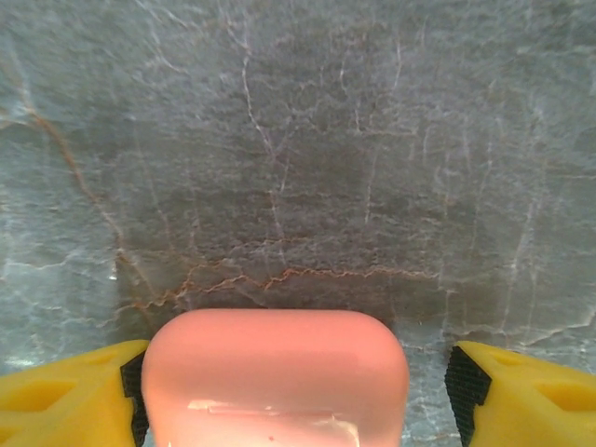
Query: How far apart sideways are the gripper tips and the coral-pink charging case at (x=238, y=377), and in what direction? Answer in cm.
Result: 1.3 centimetres left
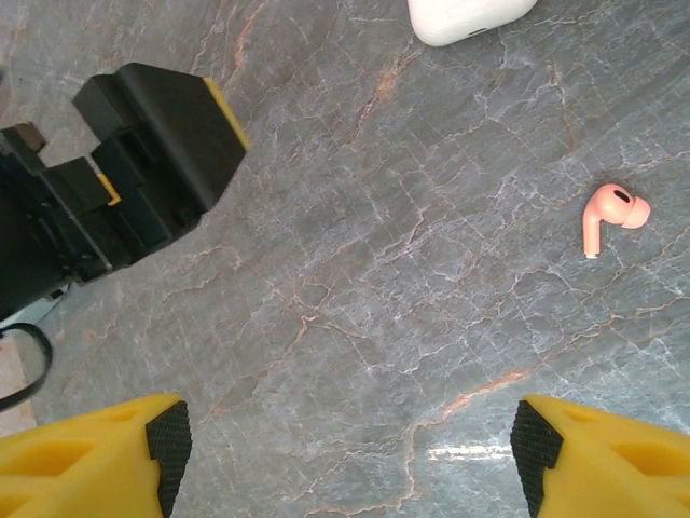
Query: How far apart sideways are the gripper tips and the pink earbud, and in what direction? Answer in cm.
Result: 10.7 centimetres right
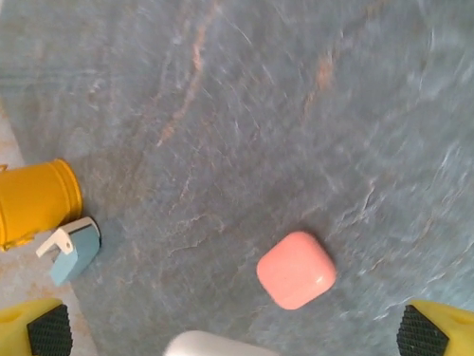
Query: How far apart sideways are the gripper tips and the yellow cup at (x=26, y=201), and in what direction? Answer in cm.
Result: 25.2 centimetres left
